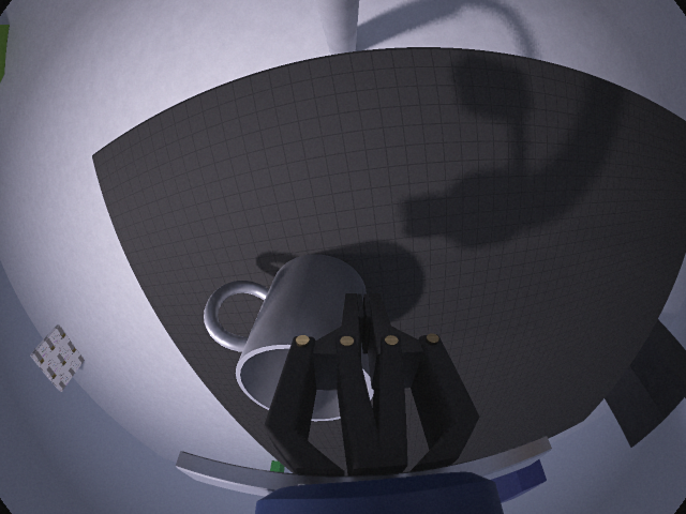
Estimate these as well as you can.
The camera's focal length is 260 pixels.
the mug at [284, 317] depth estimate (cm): 14.1
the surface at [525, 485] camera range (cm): 103.1
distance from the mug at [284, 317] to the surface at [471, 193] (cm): 16.0
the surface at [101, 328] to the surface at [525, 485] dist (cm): 347.0
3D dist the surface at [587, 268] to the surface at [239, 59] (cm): 107.4
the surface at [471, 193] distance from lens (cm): 18.0
